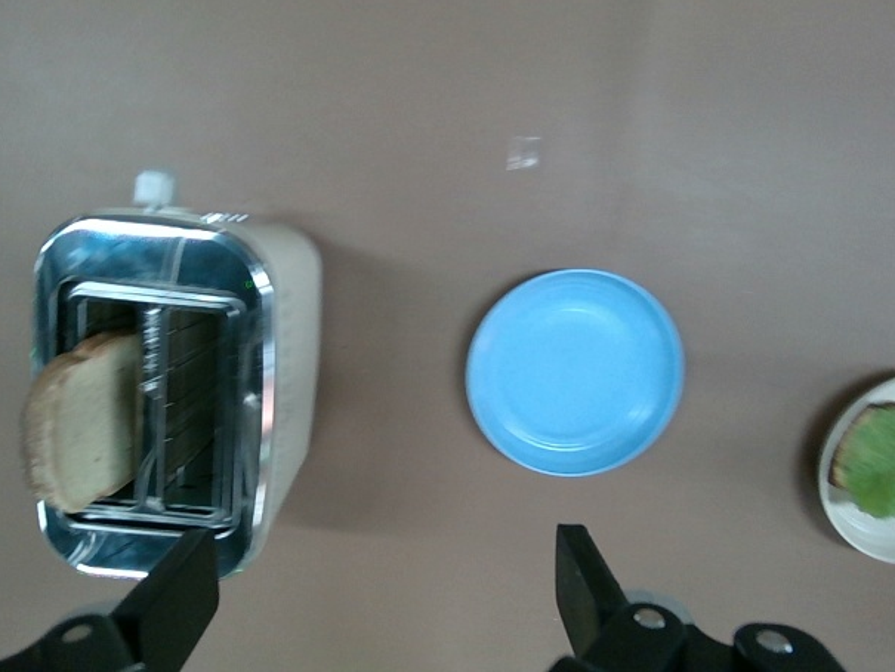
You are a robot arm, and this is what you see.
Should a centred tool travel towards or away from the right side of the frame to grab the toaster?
Away from.

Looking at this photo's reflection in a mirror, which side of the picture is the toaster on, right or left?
Right.

